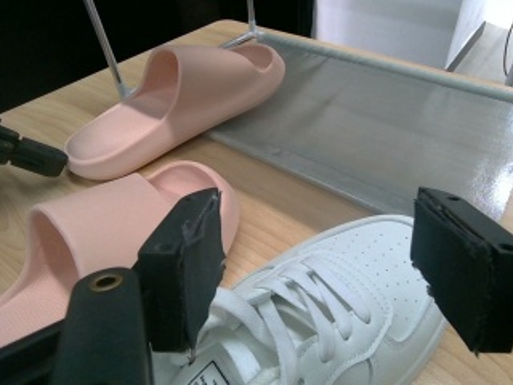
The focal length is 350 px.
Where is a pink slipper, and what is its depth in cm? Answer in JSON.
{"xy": [207, 84], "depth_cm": 34.5}
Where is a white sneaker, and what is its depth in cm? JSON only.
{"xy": [329, 318], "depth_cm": 15.9}
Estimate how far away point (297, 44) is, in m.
0.56
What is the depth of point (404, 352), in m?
0.17
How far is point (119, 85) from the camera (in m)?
0.45
